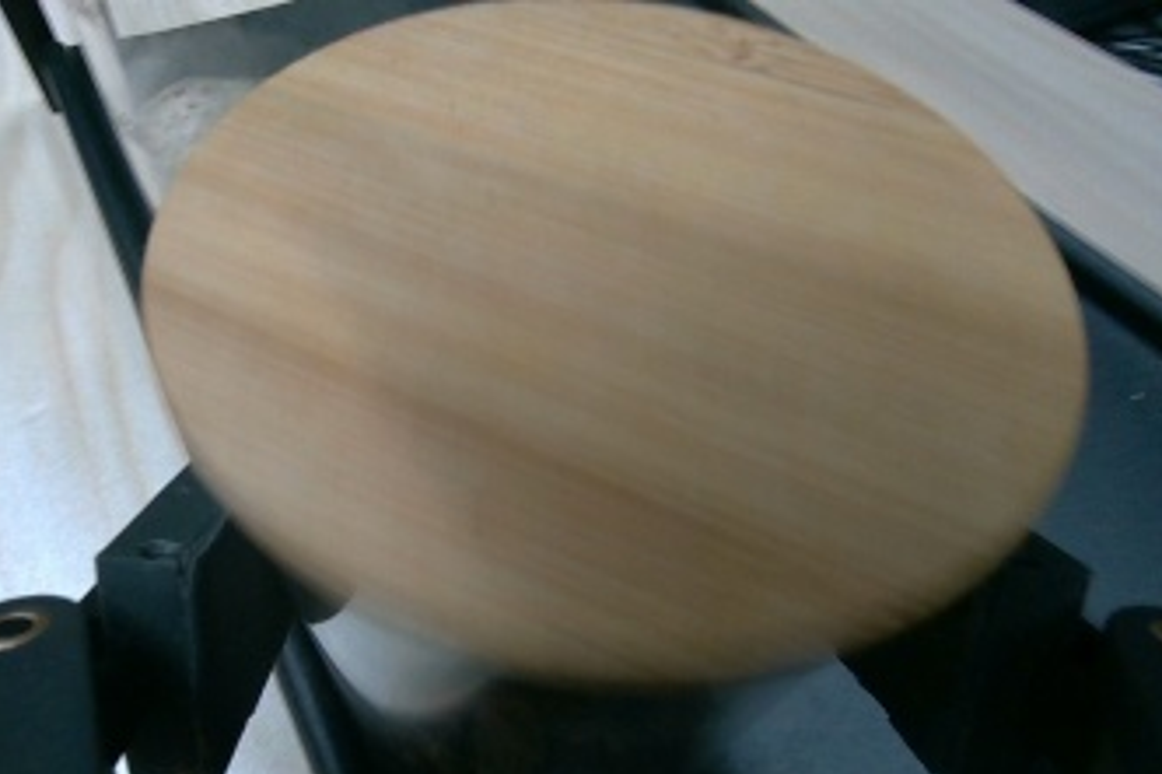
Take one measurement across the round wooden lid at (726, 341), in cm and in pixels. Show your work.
Actual size ~ 5.4 cm
Edges: (152, 341), (1079, 341)
Apparent size = 1079 - 152 = 927 px
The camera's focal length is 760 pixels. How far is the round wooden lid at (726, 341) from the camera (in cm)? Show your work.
Distance from the camera = focal length * actual size / apparent size = 760 * 5.4 / 927 = 4.4 cm
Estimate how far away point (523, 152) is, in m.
0.052
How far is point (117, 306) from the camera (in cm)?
17.9
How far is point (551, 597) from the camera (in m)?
0.037
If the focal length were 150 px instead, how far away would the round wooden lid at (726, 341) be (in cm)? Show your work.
Distance from the camera = focal length * actual size / apparent size = 150 * 5.4 / 927 = 0.9 cm
